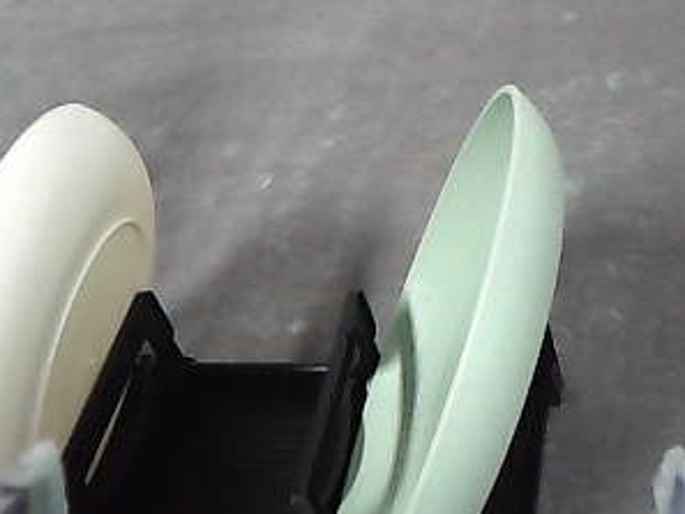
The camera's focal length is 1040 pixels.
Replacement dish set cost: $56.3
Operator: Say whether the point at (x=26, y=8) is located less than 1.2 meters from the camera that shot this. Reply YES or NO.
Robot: YES
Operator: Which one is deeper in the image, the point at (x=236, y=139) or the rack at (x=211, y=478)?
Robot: The point at (x=236, y=139)
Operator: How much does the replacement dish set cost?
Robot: $56.3
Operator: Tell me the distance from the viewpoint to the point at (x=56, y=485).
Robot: 0.125 meters
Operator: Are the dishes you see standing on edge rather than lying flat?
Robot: Yes, they are.
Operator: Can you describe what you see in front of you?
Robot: I see a black rack holding two dishes upright, a cream one on the left and a pale green one on the right. Behind them is a plain grey surface with a few light specks. Small parts of other pale objects show at the bottom corners.
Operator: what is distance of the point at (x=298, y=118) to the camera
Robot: 0.650 meters
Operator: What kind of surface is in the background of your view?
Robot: A grey, lightly speckled surface.
